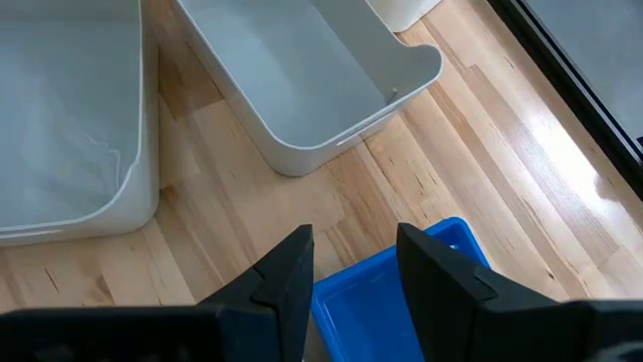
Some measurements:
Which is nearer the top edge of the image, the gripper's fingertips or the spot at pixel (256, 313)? The gripper's fingertips
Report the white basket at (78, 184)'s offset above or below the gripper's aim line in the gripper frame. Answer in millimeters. down: 28
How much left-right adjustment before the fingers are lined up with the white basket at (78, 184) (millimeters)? left: 189
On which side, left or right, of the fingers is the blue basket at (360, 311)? right
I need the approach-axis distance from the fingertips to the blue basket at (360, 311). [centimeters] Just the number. 9.7
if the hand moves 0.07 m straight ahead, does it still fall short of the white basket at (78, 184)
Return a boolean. True
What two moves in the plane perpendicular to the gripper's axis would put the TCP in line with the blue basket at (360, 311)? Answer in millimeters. right: 16; down: 119
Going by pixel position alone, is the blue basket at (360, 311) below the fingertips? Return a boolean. True
